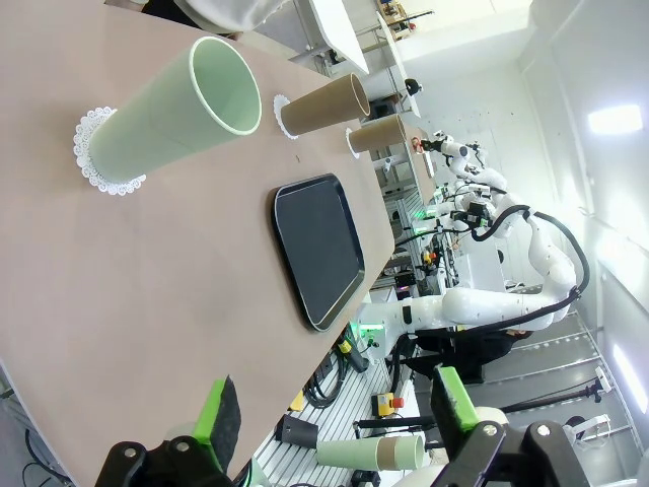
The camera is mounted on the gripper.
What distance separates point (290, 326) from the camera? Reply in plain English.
Point (290, 326) sits 56.4 centimeters from the camera.

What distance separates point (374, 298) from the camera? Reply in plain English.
Point (374, 298) sits 260.2 centimeters from the camera.

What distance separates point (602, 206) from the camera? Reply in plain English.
Point (602, 206) sits 282.6 centimeters from the camera.

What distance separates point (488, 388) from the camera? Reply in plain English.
Point (488, 388) sits 372.4 centimeters from the camera.

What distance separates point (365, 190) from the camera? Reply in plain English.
Point (365, 190) sits 108.4 centimeters from the camera.

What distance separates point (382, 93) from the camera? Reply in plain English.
Point (382, 93) sits 450.5 centimeters from the camera.

